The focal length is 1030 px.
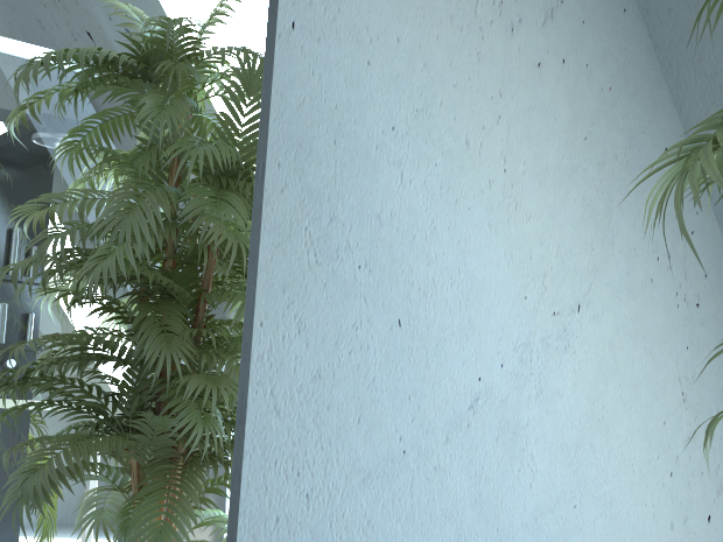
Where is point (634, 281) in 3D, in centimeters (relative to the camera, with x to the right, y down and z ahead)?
(58, 2, 218)

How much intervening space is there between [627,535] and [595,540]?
0.33 ft

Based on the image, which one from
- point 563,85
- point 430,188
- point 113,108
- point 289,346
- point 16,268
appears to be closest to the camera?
point 16,268

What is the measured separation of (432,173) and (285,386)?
48 cm

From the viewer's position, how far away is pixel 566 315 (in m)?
2.05

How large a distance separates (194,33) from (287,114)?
19 centimetres

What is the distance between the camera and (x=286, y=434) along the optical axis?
5.43 feet

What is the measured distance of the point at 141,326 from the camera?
154 centimetres

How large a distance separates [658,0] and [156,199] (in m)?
1.22

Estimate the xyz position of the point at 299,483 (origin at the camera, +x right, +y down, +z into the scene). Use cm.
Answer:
(-10, 34, 166)

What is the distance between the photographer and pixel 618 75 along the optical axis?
2.18m

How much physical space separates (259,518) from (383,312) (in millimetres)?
406

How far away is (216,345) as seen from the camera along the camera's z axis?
1610 mm

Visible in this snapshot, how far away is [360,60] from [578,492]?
0.95 meters

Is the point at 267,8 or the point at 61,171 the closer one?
the point at 61,171

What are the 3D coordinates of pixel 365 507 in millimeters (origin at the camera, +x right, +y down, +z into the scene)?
(7, 400, 1735)

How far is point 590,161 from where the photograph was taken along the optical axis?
6.94 ft

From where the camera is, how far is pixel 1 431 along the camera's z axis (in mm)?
1416

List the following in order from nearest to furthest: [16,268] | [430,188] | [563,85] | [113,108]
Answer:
[16,268] < [113,108] < [430,188] < [563,85]

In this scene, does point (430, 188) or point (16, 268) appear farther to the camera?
point (430, 188)

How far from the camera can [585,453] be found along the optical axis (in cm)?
206

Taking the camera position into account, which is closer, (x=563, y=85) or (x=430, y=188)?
(x=430, y=188)

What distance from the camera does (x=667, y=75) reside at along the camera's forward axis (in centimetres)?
226
